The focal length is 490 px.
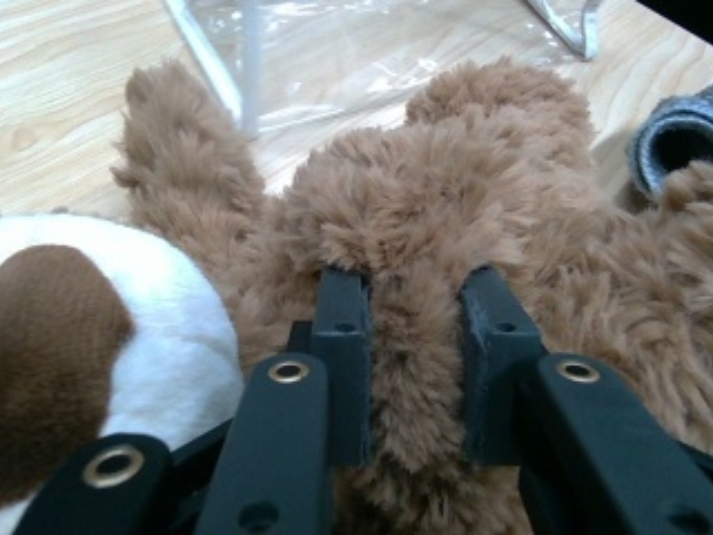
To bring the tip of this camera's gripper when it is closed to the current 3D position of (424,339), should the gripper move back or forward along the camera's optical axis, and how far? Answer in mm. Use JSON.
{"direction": "back", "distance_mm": 23}

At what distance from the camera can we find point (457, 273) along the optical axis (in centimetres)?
9.6

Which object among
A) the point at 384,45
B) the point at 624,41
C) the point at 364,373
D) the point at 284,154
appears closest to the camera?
the point at 364,373

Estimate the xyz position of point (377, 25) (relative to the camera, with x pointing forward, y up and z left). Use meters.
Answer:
(0.320, 0.161, -0.014)

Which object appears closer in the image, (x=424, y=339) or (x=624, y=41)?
(x=424, y=339)

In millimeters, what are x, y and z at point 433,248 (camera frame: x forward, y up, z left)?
(98, 4, -16)

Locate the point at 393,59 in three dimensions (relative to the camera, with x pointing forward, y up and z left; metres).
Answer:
(0.304, 0.131, -0.023)

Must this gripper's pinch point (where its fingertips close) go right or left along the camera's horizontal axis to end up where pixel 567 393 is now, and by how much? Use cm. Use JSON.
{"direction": "right", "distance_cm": 1.9}

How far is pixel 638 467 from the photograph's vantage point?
5.2 centimetres

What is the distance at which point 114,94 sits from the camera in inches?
10.16

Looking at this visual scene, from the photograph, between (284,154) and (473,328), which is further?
(284,154)

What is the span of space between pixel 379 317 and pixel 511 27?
1.056 feet

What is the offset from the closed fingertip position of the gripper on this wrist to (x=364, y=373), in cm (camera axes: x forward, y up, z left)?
(-3.4, -1.0, 0.8)

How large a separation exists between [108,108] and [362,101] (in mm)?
137

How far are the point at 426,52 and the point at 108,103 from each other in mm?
193

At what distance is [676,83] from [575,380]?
0.352 meters

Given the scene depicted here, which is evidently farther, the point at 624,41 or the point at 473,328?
the point at 624,41

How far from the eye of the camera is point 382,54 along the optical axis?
305mm

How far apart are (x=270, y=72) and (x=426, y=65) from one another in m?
0.098

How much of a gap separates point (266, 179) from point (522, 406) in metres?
0.192

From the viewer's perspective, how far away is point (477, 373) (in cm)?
8.0

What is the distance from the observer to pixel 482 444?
0.081m

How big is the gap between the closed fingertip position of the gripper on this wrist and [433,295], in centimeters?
2.1

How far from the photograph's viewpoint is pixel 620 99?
1.026 feet

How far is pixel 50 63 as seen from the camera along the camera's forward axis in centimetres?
26.4

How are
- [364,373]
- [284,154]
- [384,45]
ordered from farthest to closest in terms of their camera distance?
[384,45] → [284,154] → [364,373]

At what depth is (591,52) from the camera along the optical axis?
324 mm
